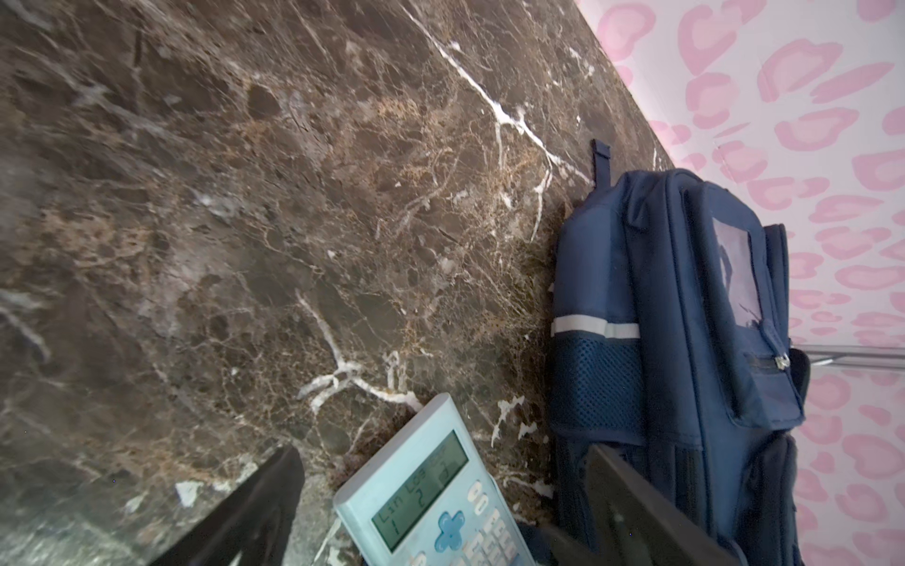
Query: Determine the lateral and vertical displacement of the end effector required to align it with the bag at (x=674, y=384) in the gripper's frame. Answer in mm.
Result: It's 156 mm to the right and 61 mm down in the gripper's frame.
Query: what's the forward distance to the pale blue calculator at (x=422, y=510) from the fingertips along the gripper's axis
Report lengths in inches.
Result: 1.6 in more.
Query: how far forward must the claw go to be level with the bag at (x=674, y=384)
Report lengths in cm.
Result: 9.5 cm from the fingertips.
